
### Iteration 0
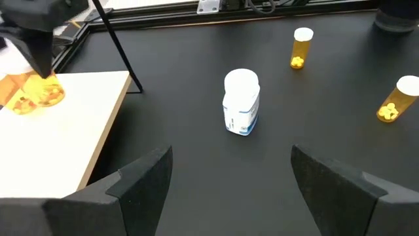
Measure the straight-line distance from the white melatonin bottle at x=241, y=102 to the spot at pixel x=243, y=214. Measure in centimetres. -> approximately 12.8 centimeters
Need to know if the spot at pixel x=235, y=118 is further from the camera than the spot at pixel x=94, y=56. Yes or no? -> no

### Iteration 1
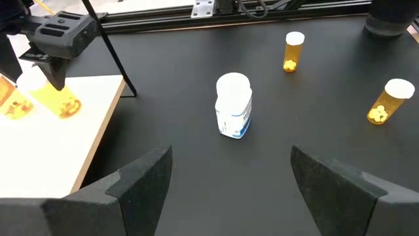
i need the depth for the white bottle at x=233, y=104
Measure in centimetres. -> approximately 25.5 centimeters
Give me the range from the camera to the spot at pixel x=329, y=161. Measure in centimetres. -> approximately 8.3 centimeters
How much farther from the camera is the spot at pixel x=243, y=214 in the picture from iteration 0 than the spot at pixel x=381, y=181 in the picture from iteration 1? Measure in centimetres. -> 17.5 centimeters

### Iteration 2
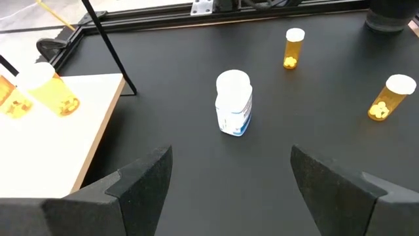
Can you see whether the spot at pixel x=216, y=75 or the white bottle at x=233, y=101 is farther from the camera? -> the spot at pixel x=216, y=75
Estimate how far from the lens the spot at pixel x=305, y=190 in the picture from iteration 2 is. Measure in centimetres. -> approximately 9.2 centimeters
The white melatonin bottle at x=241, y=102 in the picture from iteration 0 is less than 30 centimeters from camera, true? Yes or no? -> yes
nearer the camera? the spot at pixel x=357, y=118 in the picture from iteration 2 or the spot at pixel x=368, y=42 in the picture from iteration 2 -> the spot at pixel x=357, y=118 in the picture from iteration 2
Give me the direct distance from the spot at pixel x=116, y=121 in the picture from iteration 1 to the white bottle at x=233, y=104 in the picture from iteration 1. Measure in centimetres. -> approximately 21.3 centimeters
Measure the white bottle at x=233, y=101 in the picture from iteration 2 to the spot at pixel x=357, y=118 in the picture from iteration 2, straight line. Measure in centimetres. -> approximately 18.2 centimeters
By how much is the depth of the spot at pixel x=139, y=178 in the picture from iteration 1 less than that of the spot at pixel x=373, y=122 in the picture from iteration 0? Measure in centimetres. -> 21.5 centimeters
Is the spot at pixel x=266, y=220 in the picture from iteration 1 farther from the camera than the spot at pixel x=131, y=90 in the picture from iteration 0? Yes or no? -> no
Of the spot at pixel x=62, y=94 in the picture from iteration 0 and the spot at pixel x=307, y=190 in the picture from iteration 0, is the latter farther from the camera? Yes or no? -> no
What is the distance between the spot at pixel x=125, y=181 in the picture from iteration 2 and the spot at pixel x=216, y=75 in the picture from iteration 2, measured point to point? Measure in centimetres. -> approximately 33.2 centimeters
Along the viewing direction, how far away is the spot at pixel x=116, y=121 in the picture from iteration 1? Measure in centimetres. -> approximately 35.5 centimeters
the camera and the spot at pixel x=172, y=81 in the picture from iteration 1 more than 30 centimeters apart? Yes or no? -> yes
